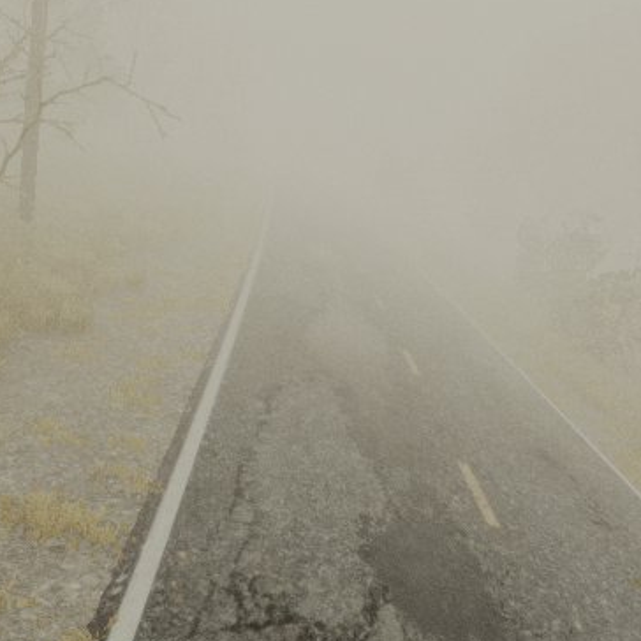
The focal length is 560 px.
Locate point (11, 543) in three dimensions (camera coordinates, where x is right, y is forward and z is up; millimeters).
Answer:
(-2490, 4692, -1839)

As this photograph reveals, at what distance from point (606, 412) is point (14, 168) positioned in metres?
18.2

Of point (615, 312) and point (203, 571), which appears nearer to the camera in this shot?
point (203, 571)

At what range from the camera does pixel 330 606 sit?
446cm

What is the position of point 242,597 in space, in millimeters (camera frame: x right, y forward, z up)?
(-632, 4384, -2256)

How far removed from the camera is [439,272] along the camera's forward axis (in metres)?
29.8

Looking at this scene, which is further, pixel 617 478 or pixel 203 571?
pixel 617 478

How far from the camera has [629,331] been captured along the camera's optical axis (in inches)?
690

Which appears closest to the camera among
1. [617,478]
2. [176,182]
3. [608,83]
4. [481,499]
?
[481,499]

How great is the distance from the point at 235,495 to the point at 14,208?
37.1ft

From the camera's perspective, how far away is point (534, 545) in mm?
6117

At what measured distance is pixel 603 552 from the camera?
6.41 meters

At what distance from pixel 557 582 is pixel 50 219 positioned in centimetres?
1256

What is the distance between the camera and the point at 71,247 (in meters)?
10.9

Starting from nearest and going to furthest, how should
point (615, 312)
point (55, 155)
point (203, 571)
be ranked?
point (203, 571) → point (615, 312) → point (55, 155)

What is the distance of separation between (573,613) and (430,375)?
6457 millimetres

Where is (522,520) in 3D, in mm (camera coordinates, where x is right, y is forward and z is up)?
(2564, 6606, -2533)

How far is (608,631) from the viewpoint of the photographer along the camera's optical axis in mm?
4926

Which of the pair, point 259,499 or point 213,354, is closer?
point 259,499

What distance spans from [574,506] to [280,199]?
31.0 m

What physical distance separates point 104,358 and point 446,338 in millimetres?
9018

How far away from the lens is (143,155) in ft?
106
